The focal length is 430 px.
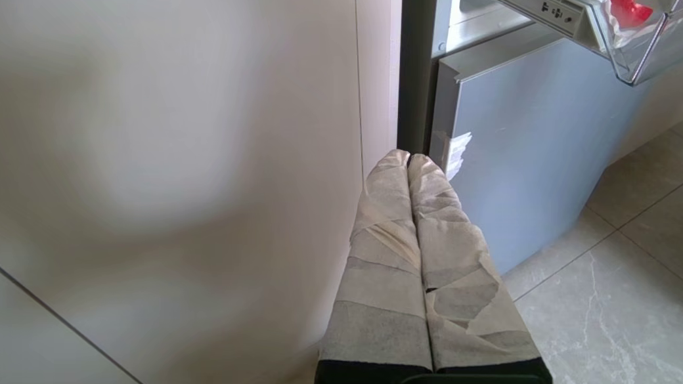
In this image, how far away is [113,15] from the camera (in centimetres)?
36.0

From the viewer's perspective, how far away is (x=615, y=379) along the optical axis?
986 millimetres

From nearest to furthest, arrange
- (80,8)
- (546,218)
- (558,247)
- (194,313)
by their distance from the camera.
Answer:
(80,8), (194,313), (546,218), (558,247)

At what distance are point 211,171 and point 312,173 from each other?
0.481 feet

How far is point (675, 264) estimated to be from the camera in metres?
1.166

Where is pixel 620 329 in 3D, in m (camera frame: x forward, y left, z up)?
(1.062, -0.724, -0.357)

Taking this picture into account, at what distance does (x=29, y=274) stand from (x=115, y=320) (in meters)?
0.140

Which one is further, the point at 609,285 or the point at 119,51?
the point at 609,285

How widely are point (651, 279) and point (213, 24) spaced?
1.296 m

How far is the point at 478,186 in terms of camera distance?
732 mm

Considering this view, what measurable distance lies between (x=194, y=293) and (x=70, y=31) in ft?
1.280

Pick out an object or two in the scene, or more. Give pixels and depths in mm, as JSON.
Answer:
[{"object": "pale blue door panel", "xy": [527, 141], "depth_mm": 721}]

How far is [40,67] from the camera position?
14.05 inches

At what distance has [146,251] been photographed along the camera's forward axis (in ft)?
1.742

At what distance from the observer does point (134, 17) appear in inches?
14.51

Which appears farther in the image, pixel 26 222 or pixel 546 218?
pixel 546 218

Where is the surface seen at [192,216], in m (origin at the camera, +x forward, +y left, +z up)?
(0.537, 0.182, -0.031)

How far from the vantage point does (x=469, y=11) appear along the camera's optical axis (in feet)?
1.818
